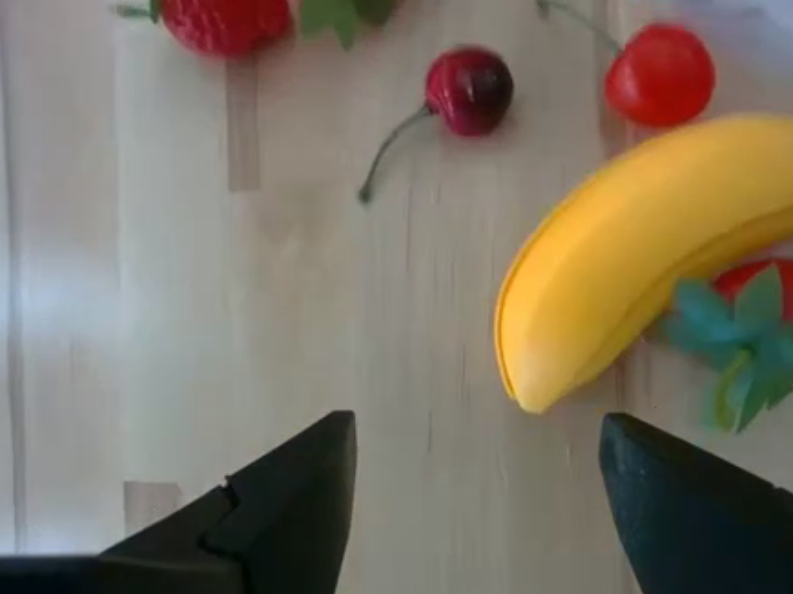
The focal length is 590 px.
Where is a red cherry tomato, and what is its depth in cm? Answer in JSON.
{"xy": [662, 73], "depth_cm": 13.9}
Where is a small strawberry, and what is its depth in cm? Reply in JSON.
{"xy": [762, 325], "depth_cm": 12.4}
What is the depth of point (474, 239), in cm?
16.9
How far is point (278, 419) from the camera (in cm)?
18.6
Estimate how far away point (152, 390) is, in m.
0.198
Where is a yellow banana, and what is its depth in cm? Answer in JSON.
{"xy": [746, 179], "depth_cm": 12.5}
